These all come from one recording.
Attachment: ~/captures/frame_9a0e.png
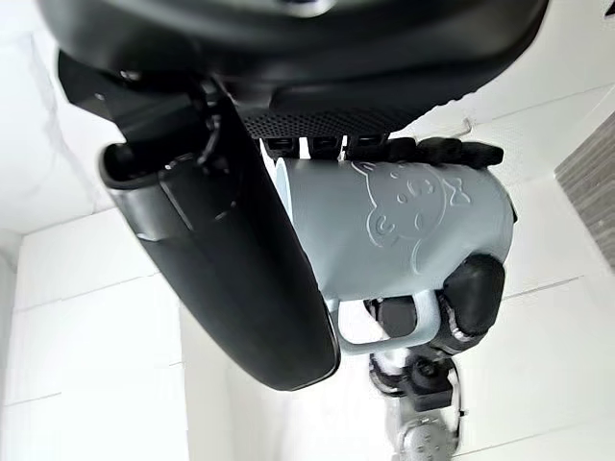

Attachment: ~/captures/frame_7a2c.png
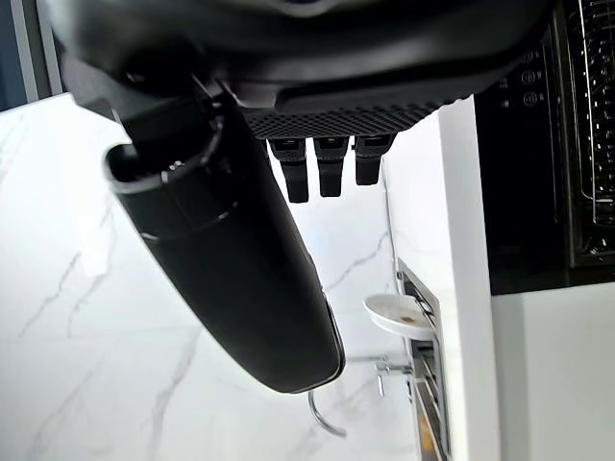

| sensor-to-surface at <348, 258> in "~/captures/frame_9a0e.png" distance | 125mm. |
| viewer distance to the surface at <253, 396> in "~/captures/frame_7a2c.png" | 896mm. |
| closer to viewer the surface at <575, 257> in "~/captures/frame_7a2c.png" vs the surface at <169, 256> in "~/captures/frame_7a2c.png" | The surface at <169, 256> in "~/captures/frame_7a2c.png". |
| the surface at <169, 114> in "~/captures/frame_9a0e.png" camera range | 55mm. |
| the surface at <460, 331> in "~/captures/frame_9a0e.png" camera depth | 156mm. |
